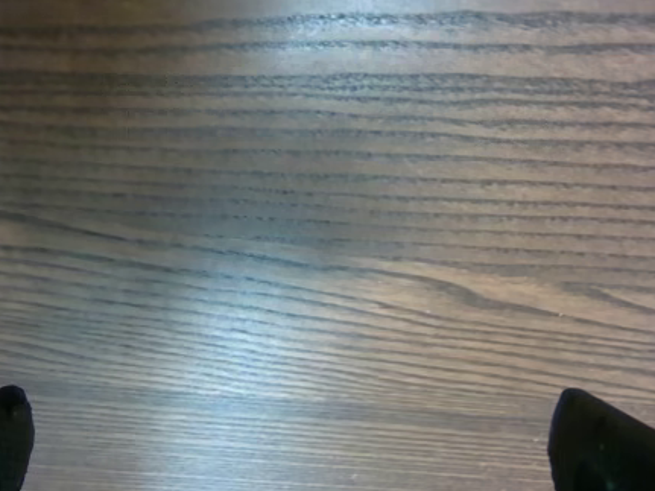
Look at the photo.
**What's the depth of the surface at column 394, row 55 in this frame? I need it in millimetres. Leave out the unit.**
152

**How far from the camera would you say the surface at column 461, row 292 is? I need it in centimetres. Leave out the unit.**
19.8

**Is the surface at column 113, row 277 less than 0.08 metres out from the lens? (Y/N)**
N

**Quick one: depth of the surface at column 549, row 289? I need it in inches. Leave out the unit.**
8.1

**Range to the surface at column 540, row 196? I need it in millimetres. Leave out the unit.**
184

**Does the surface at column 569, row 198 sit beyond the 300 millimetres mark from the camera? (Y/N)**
N

